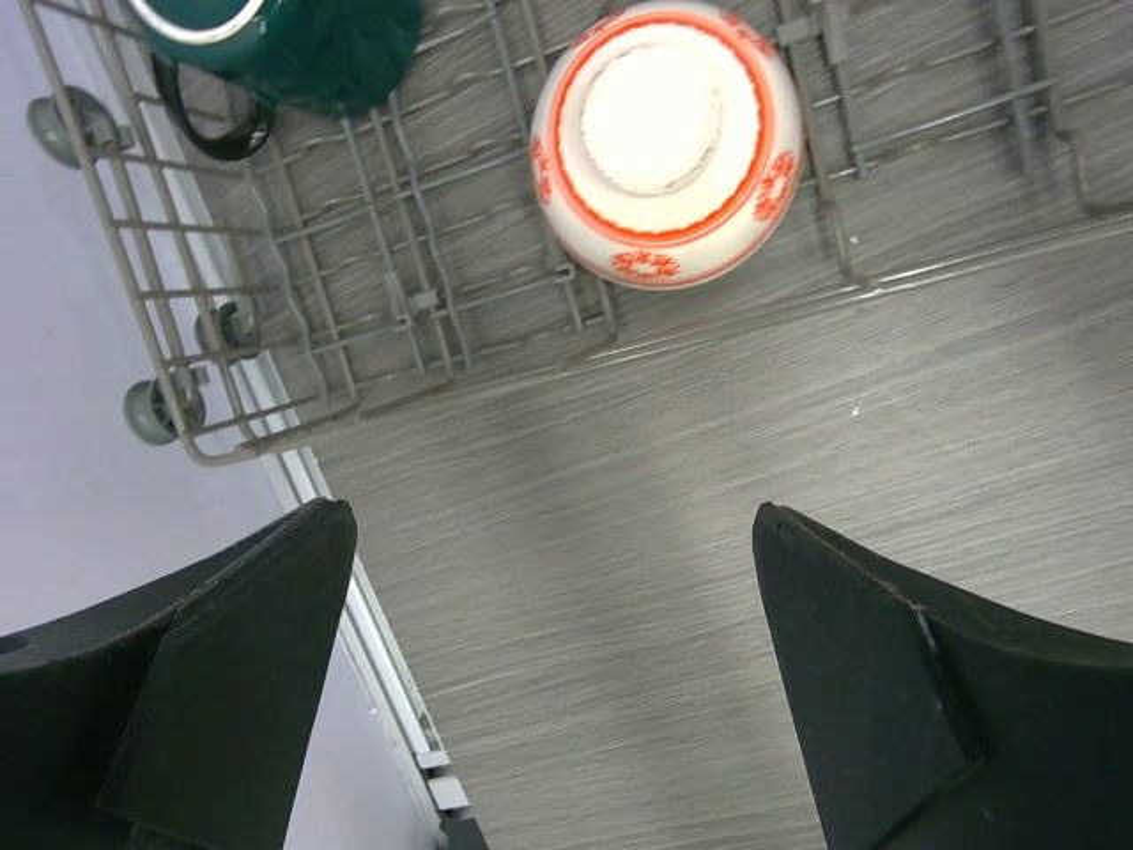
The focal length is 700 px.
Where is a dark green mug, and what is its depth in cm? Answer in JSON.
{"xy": [284, 36], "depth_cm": 24.6}
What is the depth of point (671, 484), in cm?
33.0
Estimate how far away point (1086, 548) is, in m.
0.29
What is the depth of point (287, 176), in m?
0.34
